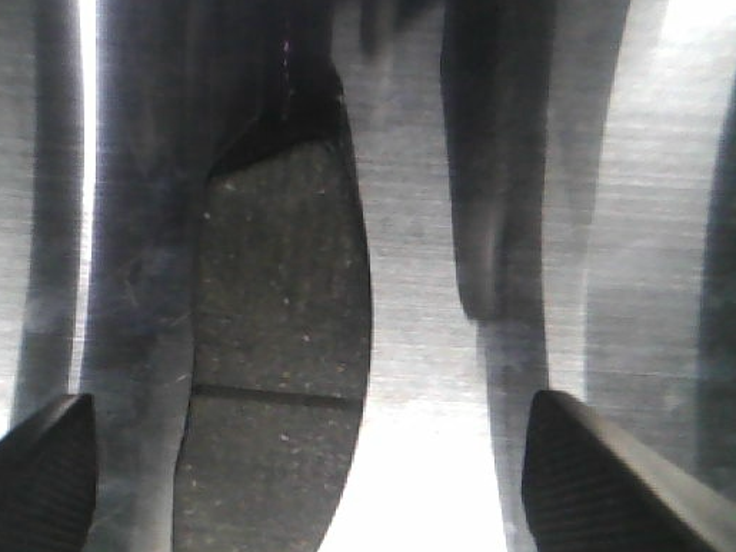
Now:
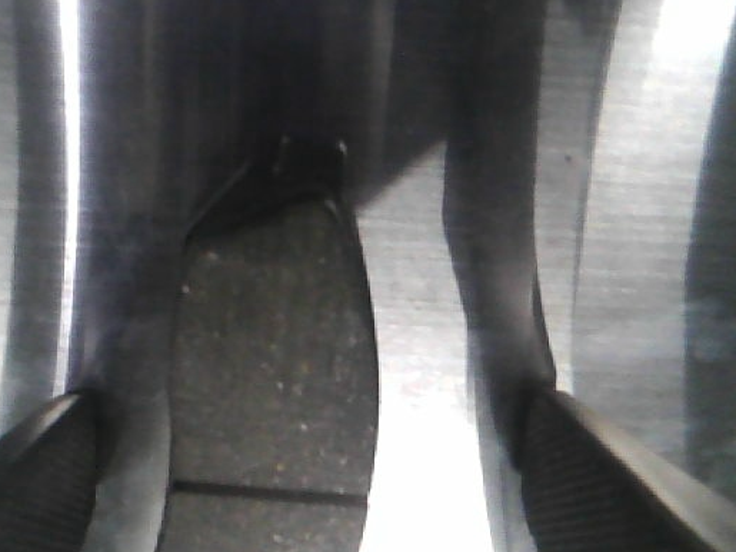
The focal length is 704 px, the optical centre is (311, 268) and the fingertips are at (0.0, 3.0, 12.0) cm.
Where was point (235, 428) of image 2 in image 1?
[247, 338]
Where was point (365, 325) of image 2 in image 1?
[358, 248]
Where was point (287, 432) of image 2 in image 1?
[292, 342]
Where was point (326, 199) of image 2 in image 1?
[326, 140]
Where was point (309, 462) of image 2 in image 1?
[311, 369]
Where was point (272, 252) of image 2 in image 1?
[279, 184]
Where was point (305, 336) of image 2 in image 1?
[307, 258]
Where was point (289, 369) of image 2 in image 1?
[294, 287]
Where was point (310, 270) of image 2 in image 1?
[312, 200]
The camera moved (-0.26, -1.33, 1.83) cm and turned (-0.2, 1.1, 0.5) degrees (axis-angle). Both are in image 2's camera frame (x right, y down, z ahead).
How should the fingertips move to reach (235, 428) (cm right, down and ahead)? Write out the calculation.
Match in image 1: (247, 338)
Lens distortion: small
Corrected for the turn = (247, 338) rotated by (0.2, -1.1, -0.5) degrees = (234, 336)
Parallax in y = 336 − 428 = -92 px
Pixels from centre = 336 − 268 = 68 px
Depth = (focal length × move down − pixels from centre × move ahead) ÷ parallax = (704 × (-1.33) − 68 × 1.83) ÷ (-92) = (-936.32 − 124.44) ÷ (-92) = -1060.76 ÷ (-92) = 11.5 cm
Right of the camera = (x − centre x) × depth ÷ focal length = (235 − 311) × 11.5 ÷ 704 = -1.2 cm
Down from the camera = (y − centre y) × depth ÷ focal length = (428 − 268) × 11.5 ÷ 704 = 2.6 cm
Offset = (right, down, depth) − fingertips = (-1.2, 2.6, 11.5) − (0.0, 3.0, 12.0) = (-1.2, -0.4, -0.5) cm
Between the fingers? yes
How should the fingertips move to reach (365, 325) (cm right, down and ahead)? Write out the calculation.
Match in image 1: (358, 248)
Lens distortion: small
Corrected for the turn = (358, 248) rotated by (0.2, -1.1, -0.5) degrees = (344, 245)
Parallax in y = 245 − 325 = -80 px
Pixels from centre = 245 − 268 = -23 px
Depth = (focal length × move down − pixels from centre × move ahead) ÷ parallax = (704 × (-1.33) − (-23) × 1.83) ÷ (-80) = (-936.32 − (-42.09)) ÷ (-80) = -894.23 ÷ (-80) = 11.2 cm
Right of the camera = (x − centre x) × depth ÷ focal length = (365 − 311) × 11.2 ÷ 704 = 0.9 cm
Down from the camera = (y − centre y) × depth ÷ focal length = (325 − 268) × 11.2 ÷ 704 = 0.9 cm
Offset = (right, down, depth) − fingertips = (0.9, 0.9, 11.2) − (0.0, 3.0, 12.0) = (0.9, -2.1, -0.8) cm
Between the fingers? no
